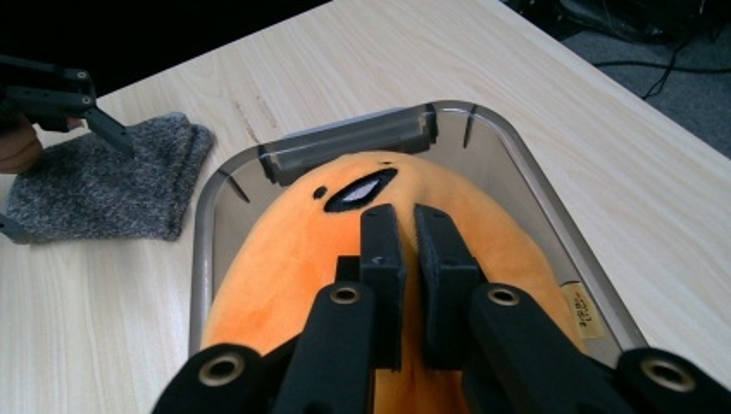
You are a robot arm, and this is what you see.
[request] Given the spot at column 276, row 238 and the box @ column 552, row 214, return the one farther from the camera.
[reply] The box @ column 552, row 214, I'd say.
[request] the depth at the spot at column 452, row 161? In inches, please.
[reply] Roughly 8.9 in.
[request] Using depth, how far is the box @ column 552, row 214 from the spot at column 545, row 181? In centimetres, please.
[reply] Straight line: 1.7 cm.
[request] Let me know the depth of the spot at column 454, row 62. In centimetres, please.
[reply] 40.8 cm from the camera.
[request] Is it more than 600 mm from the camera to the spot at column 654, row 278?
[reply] No.
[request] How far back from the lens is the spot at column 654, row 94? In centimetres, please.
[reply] Around 124.7 cm.
